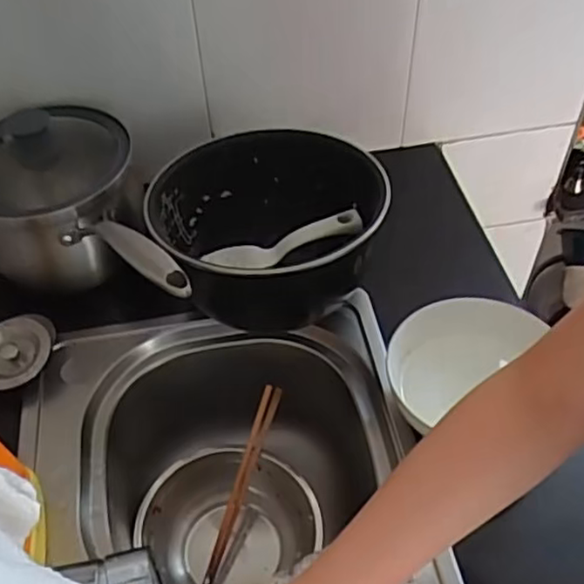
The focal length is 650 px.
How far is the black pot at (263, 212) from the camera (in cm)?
68.3
